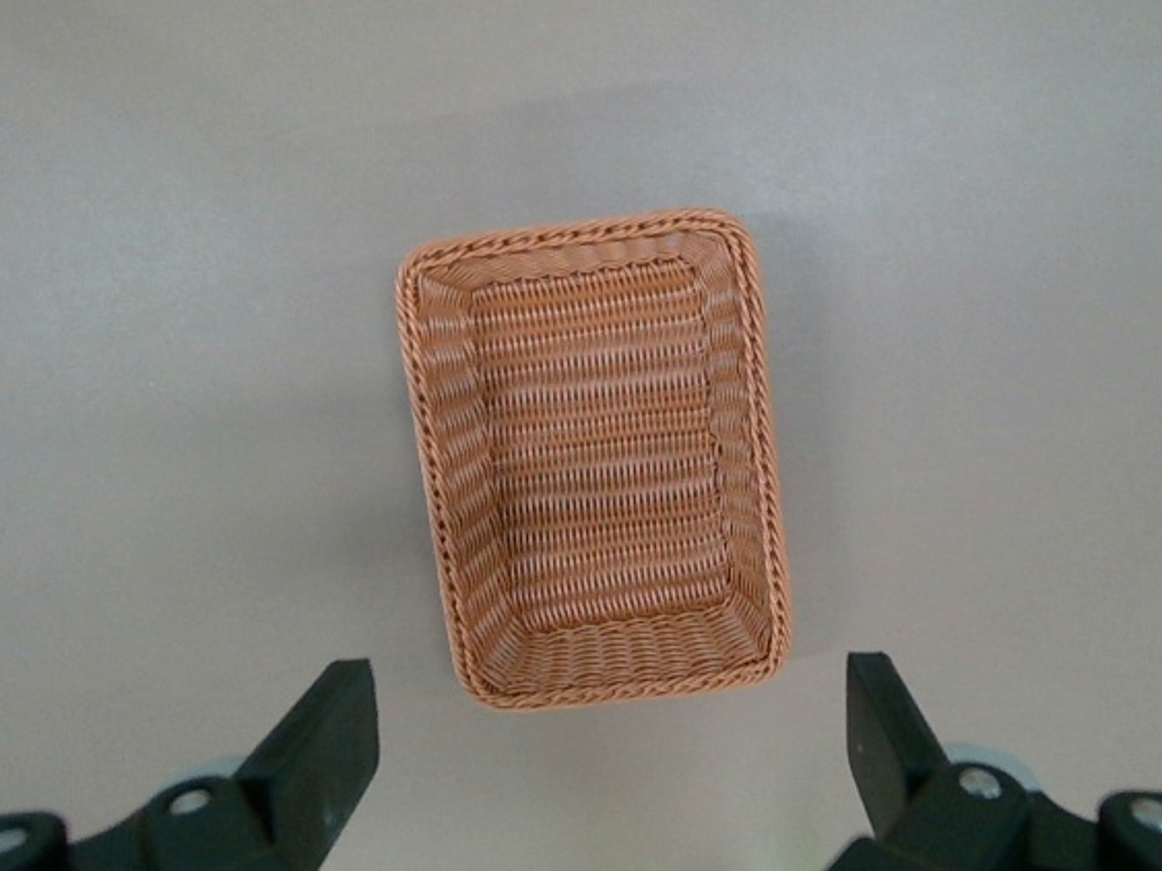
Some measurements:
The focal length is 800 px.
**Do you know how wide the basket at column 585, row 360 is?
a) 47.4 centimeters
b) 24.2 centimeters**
b

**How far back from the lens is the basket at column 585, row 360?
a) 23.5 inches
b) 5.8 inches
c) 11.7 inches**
a

